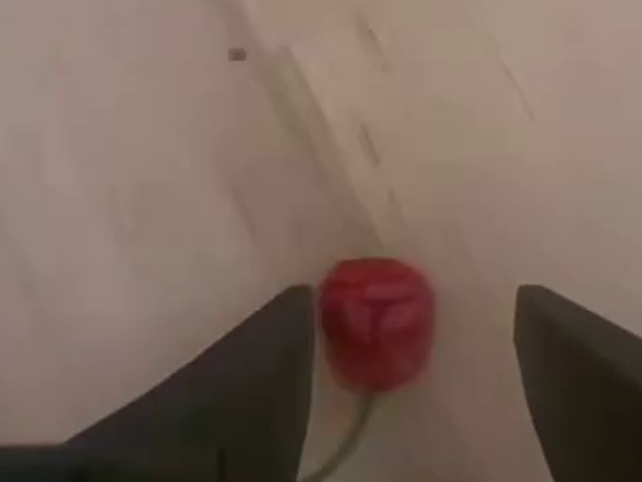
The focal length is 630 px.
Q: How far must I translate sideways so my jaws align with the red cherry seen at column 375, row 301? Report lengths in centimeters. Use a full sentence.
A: Laterally, the red cherry seen at column 375, row 301 lies away from the gripper tips by 0.8 centimeters to the left.
